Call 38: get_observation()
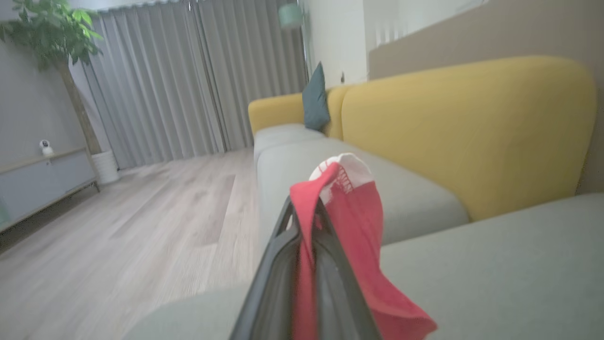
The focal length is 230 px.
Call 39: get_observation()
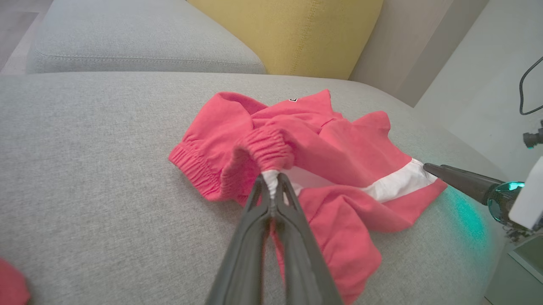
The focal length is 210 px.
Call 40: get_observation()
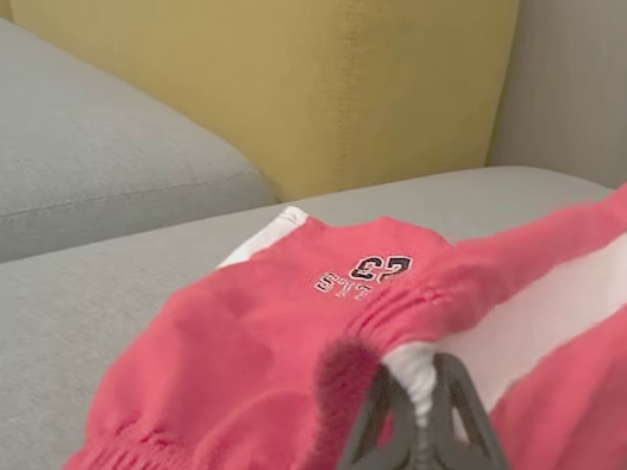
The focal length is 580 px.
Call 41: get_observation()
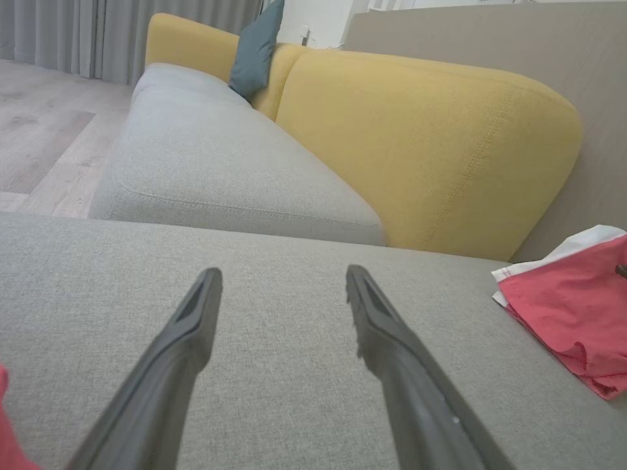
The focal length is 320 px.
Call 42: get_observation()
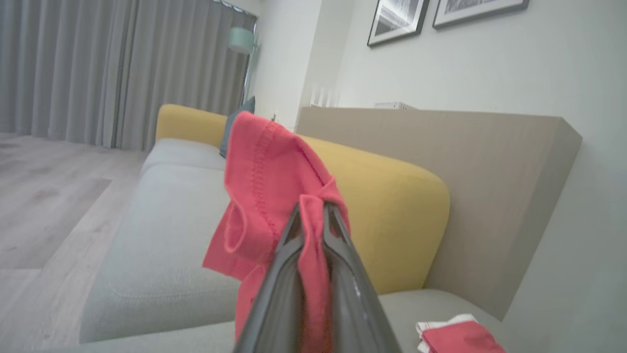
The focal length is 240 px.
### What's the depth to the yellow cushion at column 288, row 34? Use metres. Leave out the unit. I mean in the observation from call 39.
0.59

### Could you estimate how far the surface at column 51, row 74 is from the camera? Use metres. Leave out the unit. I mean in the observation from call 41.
2.45

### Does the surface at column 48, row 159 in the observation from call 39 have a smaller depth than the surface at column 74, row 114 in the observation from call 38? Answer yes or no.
yes

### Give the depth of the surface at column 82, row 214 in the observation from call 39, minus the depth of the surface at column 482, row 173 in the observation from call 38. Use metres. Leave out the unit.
-0.47

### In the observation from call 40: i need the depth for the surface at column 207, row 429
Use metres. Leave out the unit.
0.19

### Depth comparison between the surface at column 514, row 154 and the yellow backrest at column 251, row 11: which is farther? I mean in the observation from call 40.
surface at column 514, row 154

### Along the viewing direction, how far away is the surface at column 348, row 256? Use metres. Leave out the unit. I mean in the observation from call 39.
0.10

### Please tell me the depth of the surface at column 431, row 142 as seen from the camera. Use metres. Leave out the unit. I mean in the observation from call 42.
0.87

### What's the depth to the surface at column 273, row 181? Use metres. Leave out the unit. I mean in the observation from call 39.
0.09

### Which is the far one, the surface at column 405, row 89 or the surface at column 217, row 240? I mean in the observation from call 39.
surface at column 405, row 89

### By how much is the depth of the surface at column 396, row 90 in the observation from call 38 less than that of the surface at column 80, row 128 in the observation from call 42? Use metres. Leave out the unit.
1.70

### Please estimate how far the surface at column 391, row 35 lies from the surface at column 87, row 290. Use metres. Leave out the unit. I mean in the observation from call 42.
1.88

